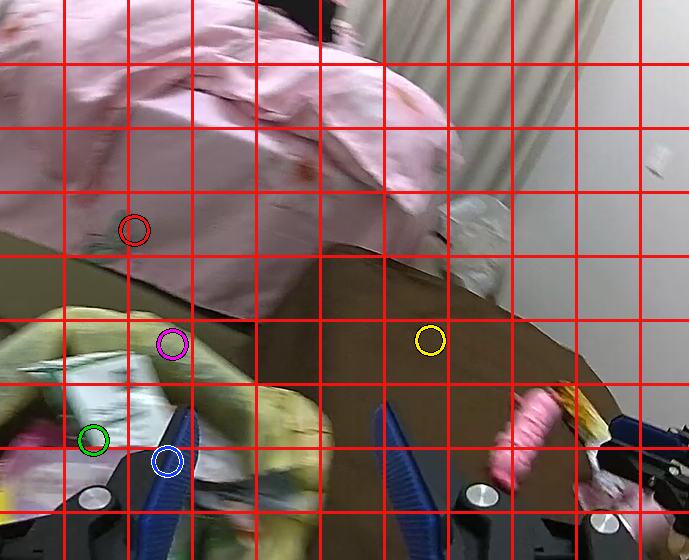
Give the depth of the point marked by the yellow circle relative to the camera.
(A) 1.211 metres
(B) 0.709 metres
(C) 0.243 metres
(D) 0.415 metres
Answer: D
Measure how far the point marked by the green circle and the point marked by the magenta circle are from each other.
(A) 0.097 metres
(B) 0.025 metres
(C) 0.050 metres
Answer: A
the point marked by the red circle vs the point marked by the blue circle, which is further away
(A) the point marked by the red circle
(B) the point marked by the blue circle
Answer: A
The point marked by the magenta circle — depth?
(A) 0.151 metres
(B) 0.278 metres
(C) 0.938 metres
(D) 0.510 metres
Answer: B
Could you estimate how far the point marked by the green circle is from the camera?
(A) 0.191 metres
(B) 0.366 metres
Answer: A
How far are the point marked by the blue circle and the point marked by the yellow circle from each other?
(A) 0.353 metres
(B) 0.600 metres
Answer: A
